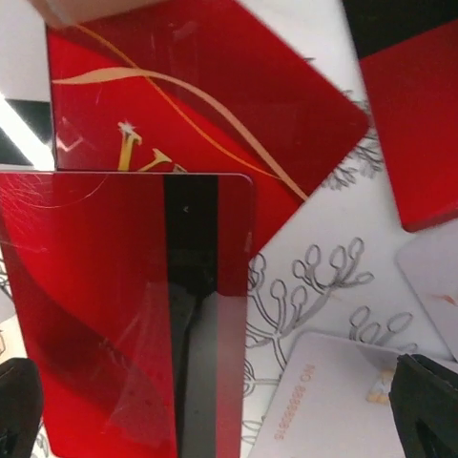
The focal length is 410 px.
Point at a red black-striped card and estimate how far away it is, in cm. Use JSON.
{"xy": [127, 243], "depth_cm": 8.8}
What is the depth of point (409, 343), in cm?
9.6
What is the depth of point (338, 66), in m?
0.073
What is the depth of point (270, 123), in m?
0.077
